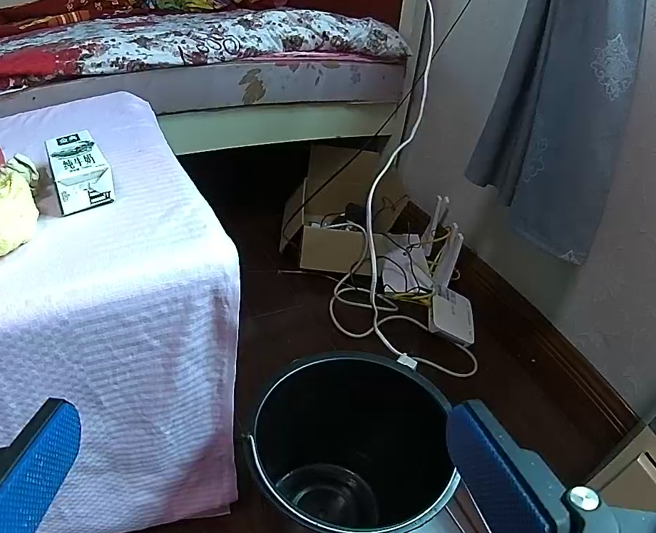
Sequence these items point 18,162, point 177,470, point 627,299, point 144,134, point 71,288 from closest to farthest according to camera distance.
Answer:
1. point 71,288
2. point 18,162
3. point 177,470
4. point 144,134
5. point 627,299

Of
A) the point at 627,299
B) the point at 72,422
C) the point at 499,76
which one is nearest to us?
the point at 72,422

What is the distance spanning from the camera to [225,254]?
1.111 ft

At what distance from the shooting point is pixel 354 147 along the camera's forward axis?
118.9 cm

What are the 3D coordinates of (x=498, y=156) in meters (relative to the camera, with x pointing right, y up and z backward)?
(0.331, 0.208, -0.777)

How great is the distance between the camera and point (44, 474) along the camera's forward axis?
0.080 meters

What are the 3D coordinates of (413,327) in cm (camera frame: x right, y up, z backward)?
(18.8, -13.2, -94.4)

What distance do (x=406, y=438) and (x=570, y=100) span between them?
573 mm

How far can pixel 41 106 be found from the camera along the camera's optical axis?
0.650m

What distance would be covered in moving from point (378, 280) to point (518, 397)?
425 millimetres

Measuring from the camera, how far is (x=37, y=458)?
78 mm

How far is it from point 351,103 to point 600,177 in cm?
64.3

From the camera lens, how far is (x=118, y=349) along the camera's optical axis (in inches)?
12.55

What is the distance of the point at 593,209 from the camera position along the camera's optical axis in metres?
0.623

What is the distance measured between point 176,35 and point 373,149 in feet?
2.049

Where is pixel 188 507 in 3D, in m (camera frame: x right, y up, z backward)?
(-0.175, -0.322, -0.498)

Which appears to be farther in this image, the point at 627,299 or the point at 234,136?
the point at 234,136

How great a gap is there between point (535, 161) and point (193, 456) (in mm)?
690

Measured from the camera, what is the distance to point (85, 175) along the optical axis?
343 mm

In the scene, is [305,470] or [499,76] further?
[499,76]

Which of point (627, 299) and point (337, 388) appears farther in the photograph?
point (627, 299)

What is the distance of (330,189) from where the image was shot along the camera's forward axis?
1.202 metres

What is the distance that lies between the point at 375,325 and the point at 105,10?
1427 mm
